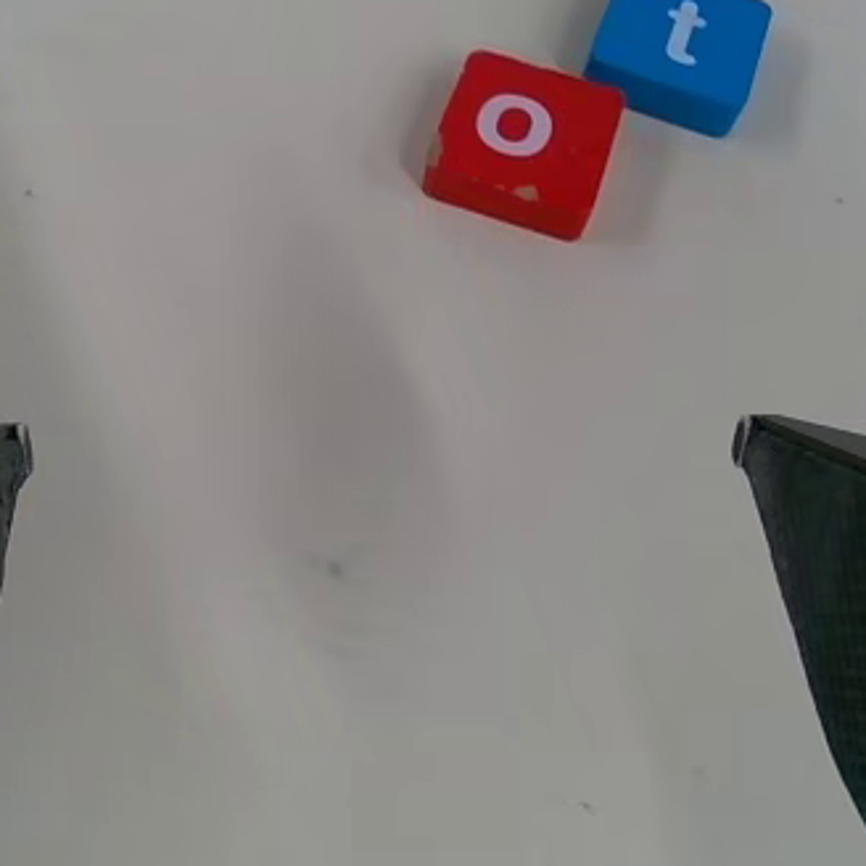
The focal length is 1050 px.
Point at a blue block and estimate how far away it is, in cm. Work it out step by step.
Pixel: (677, 43)
Endpoints: (602, 24), (753, 74)
Span in the image = sqrt((753 - 602)^2 + (74 - 24)^2) = 159 px
Physical span: about 3.2 cm
Depth = focal length * physical span / span in the image = 1050 * 3.2 / 159 = 21.1 cm
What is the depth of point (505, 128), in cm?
19.9
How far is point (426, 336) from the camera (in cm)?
19.3
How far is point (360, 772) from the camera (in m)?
0.161
